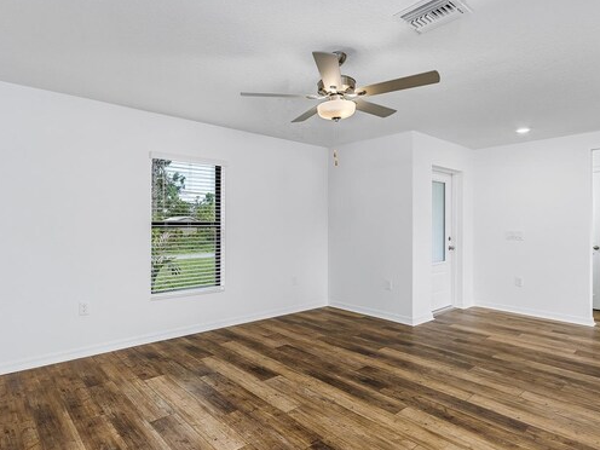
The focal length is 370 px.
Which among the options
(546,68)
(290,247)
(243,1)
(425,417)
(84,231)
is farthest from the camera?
(290,247)

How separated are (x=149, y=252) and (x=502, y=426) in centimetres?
355

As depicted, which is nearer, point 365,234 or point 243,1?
point 243,1

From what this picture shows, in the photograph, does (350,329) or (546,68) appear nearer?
(546,68)

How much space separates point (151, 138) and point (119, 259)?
1384 millimetres

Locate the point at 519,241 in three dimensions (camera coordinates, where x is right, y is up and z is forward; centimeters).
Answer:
(327, -25, 562)

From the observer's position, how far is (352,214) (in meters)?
5.64

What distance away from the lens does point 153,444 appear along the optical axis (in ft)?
7.00

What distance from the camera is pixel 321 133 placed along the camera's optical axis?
511cm

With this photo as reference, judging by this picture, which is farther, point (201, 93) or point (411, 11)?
point (201, 93)

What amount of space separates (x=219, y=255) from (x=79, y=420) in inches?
99.5

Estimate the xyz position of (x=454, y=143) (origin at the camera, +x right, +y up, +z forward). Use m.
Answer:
(2.29, 1.21, 5.60)

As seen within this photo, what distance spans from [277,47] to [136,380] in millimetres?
2879

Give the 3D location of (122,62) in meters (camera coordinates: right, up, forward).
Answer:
(-1.38, 1.26, 2.79)

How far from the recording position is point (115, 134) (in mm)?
3771

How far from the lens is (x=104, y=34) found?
2.38m

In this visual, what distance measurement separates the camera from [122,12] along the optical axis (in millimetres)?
2144

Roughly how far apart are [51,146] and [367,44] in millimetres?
2970

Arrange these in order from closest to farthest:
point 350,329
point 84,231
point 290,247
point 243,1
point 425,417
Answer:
point 243,1
point 425,417
point 84,231
point 350,329
point 290,247

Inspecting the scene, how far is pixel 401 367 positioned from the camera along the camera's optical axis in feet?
11.2

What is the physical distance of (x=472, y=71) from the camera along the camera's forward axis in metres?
3.05

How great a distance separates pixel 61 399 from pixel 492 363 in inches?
148

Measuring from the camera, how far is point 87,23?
7.37 feet
